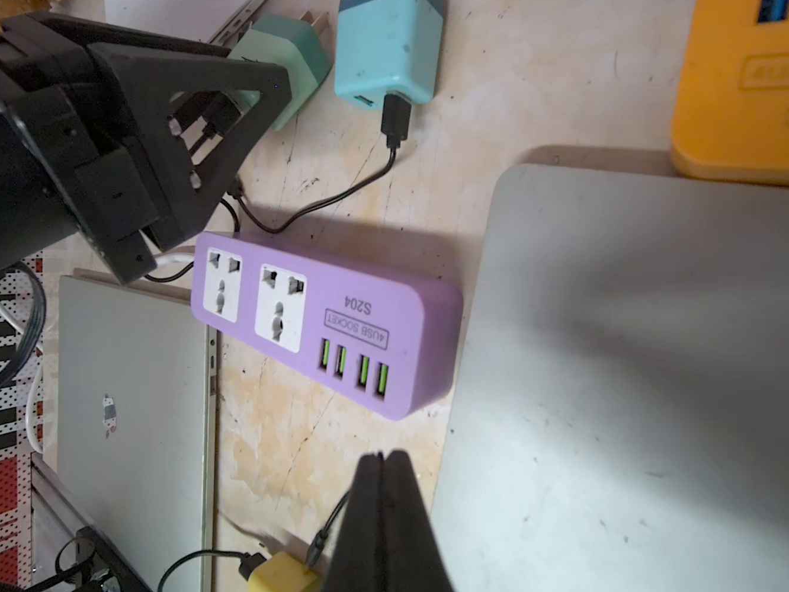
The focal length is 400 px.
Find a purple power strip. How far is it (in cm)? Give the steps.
Position in the image: (359, 324)
Edge pixels: (308, 375), (337, 257)
Apparent span = √((337 − 308)² + (375 − 257)²) = 122 px
Real span ≈ 5.1 cm
Distance = focal length × real span / apparent span = 400 × 5.1 / 122 = 16.7 cm
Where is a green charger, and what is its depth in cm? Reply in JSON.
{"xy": [279, 40], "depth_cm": 19.5}
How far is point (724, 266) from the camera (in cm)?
10.7
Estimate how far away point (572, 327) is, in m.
0.13
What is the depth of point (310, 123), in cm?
22.1
